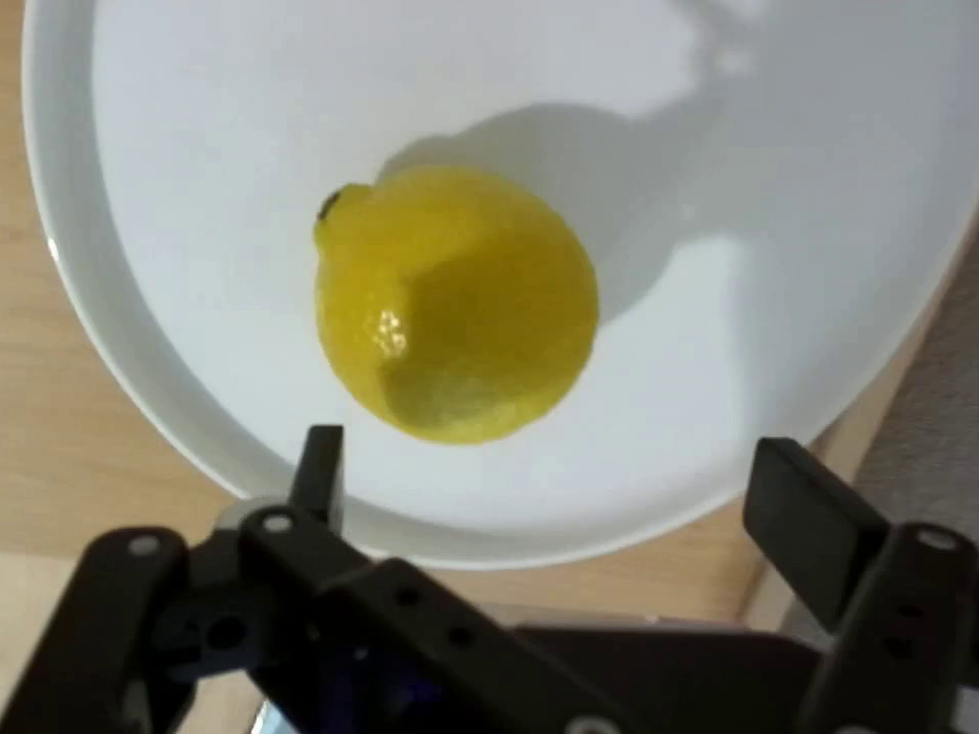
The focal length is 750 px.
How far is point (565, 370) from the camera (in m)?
0.18
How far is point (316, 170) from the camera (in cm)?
20.3
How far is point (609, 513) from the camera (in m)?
0.26
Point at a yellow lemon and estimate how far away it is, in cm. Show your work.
Position in the image: (455, 271)
Endpoints: (316, 308), (596, 301)
Apparent size = sqrt((596 - 316)**2 + (308 - 301)**2) = 280 px
Actual size ~ 6.9 cm
Distance from the camera = focal length * actual size / apparent size = 750 * 6.9 / 280 = 18.5 cm
